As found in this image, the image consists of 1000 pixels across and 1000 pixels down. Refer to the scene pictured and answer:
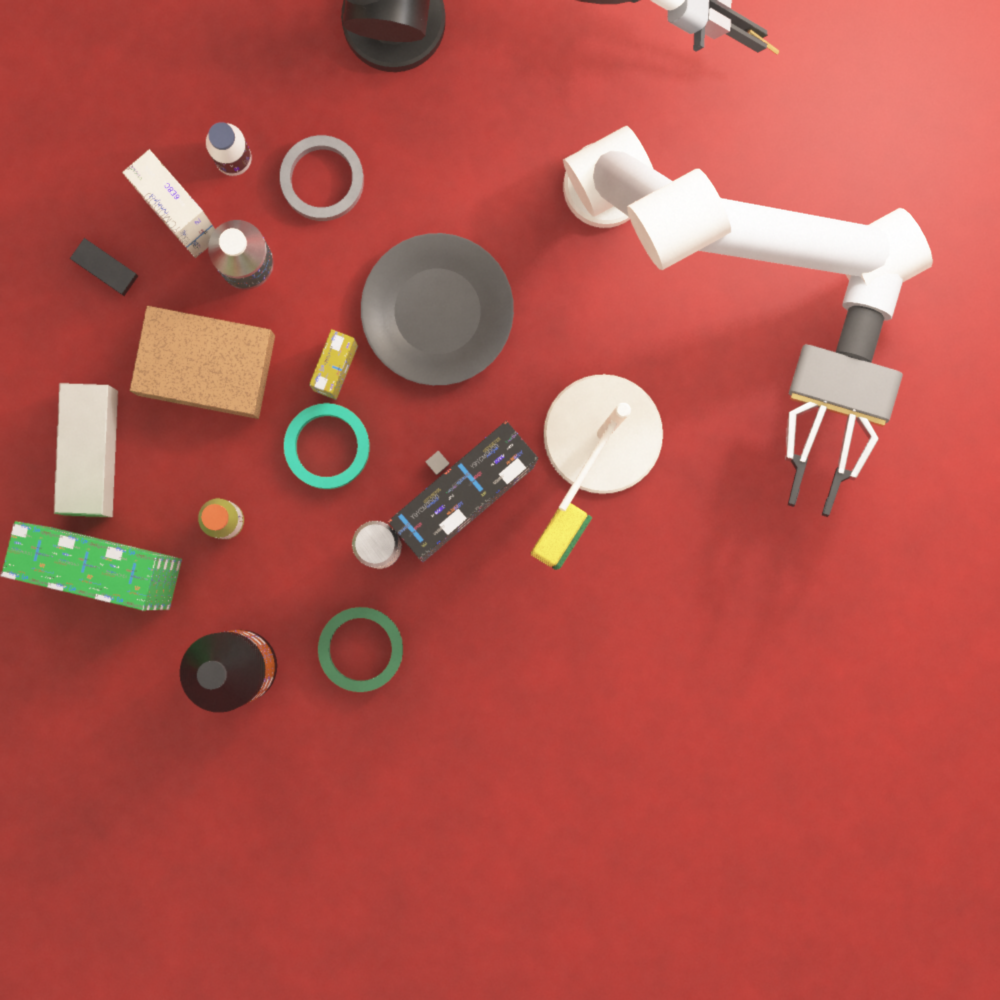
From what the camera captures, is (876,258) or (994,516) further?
(994,516)

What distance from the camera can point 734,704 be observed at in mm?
2660

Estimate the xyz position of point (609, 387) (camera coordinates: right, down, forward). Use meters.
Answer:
(0.133, -0.136, 2.660)

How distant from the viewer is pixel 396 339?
2665 mm

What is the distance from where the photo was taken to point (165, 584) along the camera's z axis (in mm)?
2566

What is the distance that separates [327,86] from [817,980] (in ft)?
4.06

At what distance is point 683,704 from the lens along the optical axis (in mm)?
2659

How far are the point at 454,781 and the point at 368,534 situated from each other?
338 millimetres

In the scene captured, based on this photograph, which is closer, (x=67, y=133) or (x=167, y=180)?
(x=167, y=180)

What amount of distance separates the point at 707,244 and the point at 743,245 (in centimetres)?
5.7

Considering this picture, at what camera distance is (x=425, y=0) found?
2.51 m

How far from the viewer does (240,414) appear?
264.6cm

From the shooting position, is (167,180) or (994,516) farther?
(994,516)

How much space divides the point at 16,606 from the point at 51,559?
24.0cm

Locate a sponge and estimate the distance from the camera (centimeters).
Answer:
[561, 536], 237.7 centimeters

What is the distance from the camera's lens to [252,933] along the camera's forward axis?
2.64 m

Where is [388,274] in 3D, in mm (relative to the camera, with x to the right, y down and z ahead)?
(-135, -274, 2662)

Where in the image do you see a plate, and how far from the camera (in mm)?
(437, 309), 2671 mm

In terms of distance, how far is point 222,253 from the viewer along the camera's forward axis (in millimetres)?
2540
